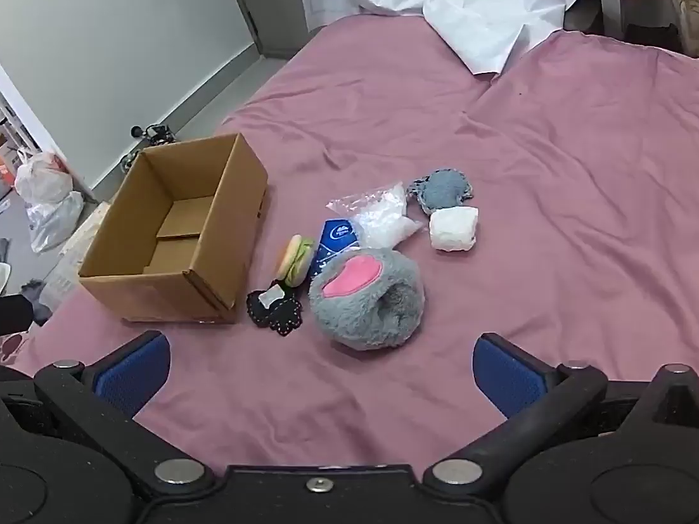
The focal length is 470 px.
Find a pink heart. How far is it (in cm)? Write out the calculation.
Location: (354, 275)
Opposite edges: (334, 297), (374, 257)
Apparent size = sqrt((374 - 334)^2 + (297 - 257)^2) = 57 px
Actual size: about 4.6 cm
Depth = focal length * actual size / apparent size = 470 * 4.6 / 57 = 37.9 cm
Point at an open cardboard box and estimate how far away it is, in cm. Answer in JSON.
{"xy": [180, 235], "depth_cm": 57.7}
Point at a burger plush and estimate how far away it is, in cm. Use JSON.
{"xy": [296, 259], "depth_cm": 44.4}
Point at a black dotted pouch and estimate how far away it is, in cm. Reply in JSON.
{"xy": [277, 308], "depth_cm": 45.3}
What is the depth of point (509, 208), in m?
0.445
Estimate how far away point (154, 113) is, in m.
1.620
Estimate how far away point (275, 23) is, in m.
1.745
